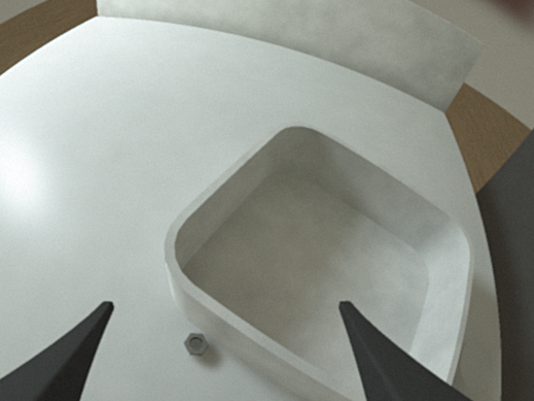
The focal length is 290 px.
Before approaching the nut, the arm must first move 23 mm to the left and 76 mm down.
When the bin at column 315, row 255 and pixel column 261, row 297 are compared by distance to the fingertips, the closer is pixel column 261, row 297.
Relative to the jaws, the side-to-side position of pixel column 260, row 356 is 20 mm to the right.
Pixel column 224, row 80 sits 392 mm from the gripper's fingertips.
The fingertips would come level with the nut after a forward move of 52 mm.
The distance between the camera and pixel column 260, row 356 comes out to 171 mm.
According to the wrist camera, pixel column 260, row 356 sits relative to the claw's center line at 59 mm down.
